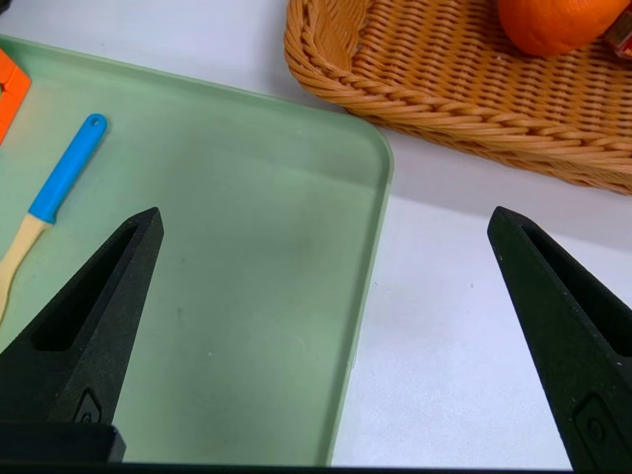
Q: Next, the distance between point <426, 434> and point <542, 243>. Use mm. Leave out the unit.
A: 194
Q: From the camera, how far is point <14, 110>? Use mm. Leave out the unit.
A: 280
Q: what depth is point <320, 392> at
Use mm. Leave out the unit.
A: 257
Q: Report the point-to-point distance between point <523, 45> and point <14, 110>. Use mm. Leave out the unit.
A: 344
Q: Estimate how far from the lens point <542, 243> is. Use mm. Leave out the unit.
A: 104
Q: Compute the depth of point <383, 137> in camera coordinates. Use mm. Leave out the unit.
A: 289
